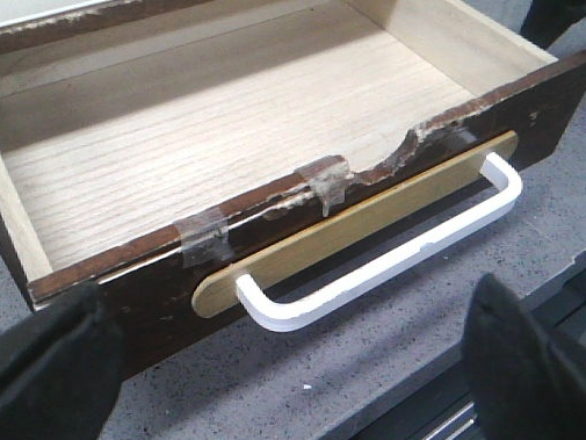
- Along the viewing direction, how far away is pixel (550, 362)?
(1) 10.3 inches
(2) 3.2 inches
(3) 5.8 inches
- 2
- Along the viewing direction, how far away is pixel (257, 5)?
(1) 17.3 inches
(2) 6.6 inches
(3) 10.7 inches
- 1
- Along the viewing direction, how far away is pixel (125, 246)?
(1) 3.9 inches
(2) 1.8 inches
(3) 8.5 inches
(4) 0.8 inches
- 3
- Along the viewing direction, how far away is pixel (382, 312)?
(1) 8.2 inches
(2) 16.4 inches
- 2
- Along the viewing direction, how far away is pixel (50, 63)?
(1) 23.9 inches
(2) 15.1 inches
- 2
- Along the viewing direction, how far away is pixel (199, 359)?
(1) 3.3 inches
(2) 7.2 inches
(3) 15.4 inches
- 3
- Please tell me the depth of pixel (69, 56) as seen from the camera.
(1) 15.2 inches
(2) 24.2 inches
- 1
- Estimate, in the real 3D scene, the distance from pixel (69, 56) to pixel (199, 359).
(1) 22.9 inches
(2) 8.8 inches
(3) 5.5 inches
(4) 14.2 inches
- 2
